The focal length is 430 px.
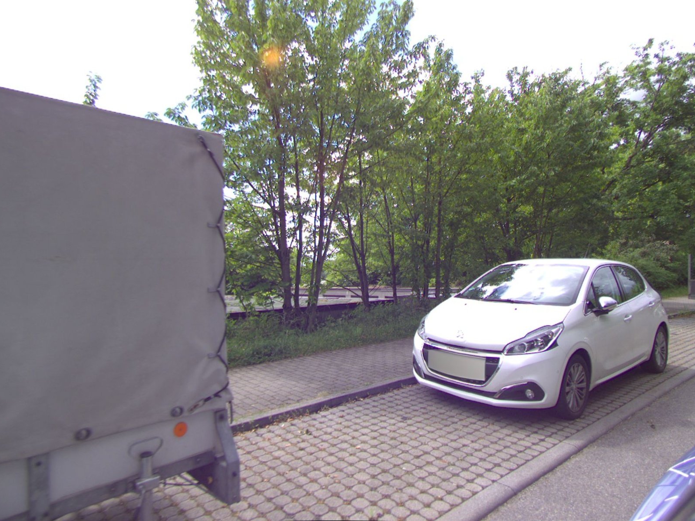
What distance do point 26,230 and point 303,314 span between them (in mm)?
7380

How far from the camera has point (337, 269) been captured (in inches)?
441

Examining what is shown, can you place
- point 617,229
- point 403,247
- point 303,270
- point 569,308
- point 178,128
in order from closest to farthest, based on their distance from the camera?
point 178,128 < point 569,308 < point 303,270 < point 403,247 < point 617,229

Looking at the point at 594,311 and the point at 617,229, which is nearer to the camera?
the point at 594,311

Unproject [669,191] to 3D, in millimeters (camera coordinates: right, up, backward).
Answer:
(14170, 2920, -19323)

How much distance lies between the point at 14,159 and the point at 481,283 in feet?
16.4

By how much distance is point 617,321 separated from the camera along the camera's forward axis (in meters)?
4.66

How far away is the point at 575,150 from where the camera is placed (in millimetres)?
12125

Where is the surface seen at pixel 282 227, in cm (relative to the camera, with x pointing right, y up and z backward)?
(-147, 71, -970)

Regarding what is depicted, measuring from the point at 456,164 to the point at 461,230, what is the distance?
1.94m

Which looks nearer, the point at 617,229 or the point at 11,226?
the point at 11,226

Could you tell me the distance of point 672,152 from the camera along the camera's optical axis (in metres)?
20.2

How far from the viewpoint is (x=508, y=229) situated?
14.7 meters

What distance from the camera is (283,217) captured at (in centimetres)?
1009

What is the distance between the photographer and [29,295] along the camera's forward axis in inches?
59.4

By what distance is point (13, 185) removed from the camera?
1494 millimetres

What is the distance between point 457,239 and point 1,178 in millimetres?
13336

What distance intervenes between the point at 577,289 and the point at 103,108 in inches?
174

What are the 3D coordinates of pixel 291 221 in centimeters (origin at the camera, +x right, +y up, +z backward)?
(-130, 87, -998)

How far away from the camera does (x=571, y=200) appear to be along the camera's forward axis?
13166mm

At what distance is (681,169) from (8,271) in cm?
2426

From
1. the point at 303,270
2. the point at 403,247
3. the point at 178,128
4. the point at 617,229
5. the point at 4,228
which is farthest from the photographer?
the point at 617,229
